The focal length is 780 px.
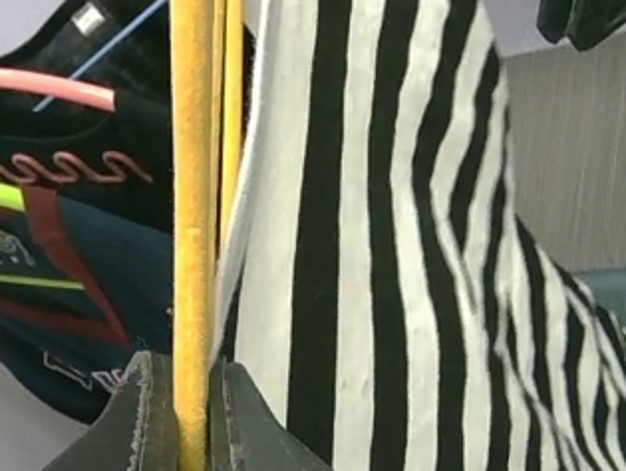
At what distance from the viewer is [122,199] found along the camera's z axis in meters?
0.522

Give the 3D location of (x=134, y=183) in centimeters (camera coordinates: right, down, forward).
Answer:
(-11.6, -3.4, 50.0)

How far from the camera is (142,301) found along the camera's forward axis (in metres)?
0.397

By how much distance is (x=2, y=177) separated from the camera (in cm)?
56.3

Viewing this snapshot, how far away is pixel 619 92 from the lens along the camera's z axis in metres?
0.854

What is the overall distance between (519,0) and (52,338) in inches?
25.68

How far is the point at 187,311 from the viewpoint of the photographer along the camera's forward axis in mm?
116

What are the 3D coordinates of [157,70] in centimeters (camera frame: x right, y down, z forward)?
(-12.9, -13.6, 64.2)

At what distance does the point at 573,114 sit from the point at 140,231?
0.614 metres

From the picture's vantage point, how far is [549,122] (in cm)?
87.6

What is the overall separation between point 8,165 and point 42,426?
0.413 meters

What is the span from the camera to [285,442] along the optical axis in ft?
0.324

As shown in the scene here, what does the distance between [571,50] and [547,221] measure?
0.236 m

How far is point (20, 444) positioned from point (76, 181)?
1.410 ft

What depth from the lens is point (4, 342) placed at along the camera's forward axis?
0.631 metres

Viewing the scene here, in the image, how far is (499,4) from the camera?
0.937 m

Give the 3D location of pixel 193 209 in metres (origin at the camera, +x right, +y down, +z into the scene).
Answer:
(-0.018, -0.004, 0.115)
